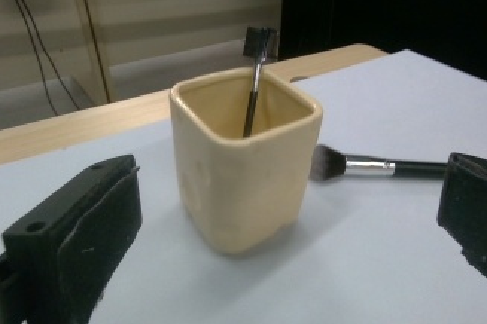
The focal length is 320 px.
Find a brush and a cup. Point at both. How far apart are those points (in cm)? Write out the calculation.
Brush: pixel (380, 167), depth ≈ 31.4 cm
Cup: pixel (243, 161), depth ≈ 17.9 cm
Offset in the image plane ≈ 12.8 cm
Depth offset = 31.4 − 17.9 = 13.5 cm
Straight-line distance = √(offset in the image plane² + depth offset²) = √(12.8² + 13.5²) = 18.6 cm
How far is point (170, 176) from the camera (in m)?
0.302
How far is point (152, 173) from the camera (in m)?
0.302
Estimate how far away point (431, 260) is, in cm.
25.1
